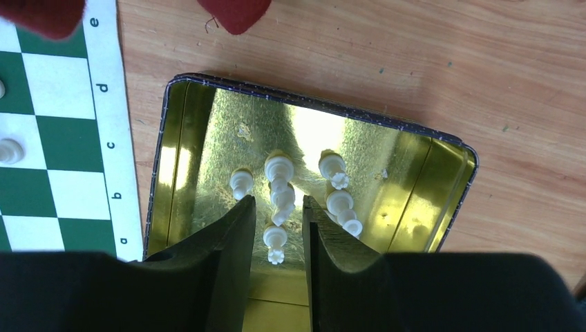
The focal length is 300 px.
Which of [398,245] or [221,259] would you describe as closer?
[221,259]

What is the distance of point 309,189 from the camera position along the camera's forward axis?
21.4cm

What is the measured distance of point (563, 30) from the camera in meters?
0.191

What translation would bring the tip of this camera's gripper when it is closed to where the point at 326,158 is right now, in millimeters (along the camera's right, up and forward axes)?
(31, 24, 54)

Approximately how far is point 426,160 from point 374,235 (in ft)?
0.228

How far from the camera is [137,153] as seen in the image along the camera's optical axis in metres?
0.201

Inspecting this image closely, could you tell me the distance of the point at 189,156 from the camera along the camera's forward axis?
199 mm

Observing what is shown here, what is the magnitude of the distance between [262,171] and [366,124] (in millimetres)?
78

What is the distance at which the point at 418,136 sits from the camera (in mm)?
205

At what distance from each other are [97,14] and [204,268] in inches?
7.02

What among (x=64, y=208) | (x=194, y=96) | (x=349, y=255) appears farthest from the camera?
(x=64, y=208)

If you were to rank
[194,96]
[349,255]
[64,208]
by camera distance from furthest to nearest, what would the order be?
[64,208] > [194,96] > [349,255]

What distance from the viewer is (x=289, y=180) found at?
0.208m

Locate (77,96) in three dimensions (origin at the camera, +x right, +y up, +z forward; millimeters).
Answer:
(-134, 42, 185)

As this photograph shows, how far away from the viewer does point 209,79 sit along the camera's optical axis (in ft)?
0.456

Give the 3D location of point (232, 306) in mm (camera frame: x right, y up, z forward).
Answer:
(-18, -44, 91)

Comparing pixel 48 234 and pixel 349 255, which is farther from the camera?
pixel 48 234

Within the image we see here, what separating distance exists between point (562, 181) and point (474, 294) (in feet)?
0.915

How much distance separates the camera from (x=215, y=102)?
0.616 feet

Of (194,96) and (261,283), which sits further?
(261,283)

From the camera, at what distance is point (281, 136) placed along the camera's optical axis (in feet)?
0.652

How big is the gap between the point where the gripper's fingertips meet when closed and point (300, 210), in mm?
72

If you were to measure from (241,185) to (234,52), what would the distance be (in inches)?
3.31

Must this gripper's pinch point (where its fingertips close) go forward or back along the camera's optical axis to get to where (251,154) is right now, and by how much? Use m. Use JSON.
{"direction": "forward", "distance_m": 0.053}

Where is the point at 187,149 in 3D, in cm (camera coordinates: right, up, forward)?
(-6.8, 1.0, 19.7)

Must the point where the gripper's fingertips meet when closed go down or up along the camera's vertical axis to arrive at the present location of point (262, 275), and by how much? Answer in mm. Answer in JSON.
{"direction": "down", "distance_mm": 70}

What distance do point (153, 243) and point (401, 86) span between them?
0.609ft
